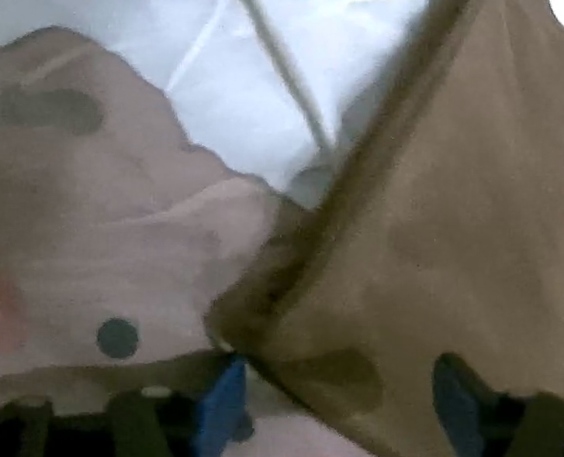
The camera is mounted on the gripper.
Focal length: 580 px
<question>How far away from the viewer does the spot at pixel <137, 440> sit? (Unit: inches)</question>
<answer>3.2</answer>
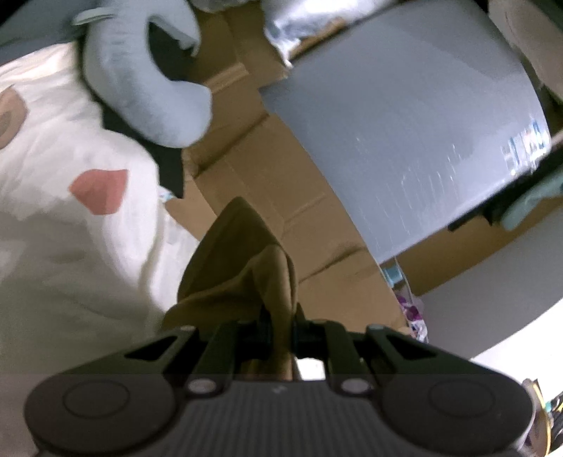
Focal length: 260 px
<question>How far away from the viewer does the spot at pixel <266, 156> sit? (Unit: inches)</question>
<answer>17.9</answer>
